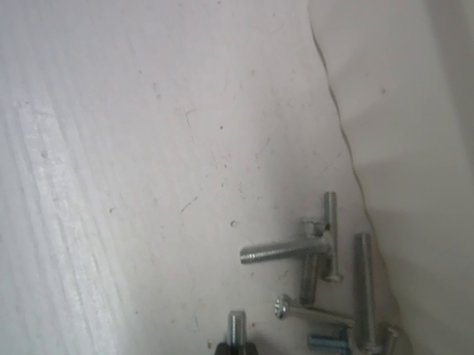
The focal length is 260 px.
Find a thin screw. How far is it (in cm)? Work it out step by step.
Pixel: (288, 308)
Opposite edges: (274, 305), (340, 313)
Span in the image = sqrt((340 - 274)^2 + (313 - 305)^2) = 66 px
True span: about 2.7 cm
Depth = focal length * true span / span in the image = 260 * 2.7 / 66 = 10.6 cm
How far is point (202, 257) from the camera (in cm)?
9.8
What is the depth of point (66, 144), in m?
0.091
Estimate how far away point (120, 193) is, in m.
0.094
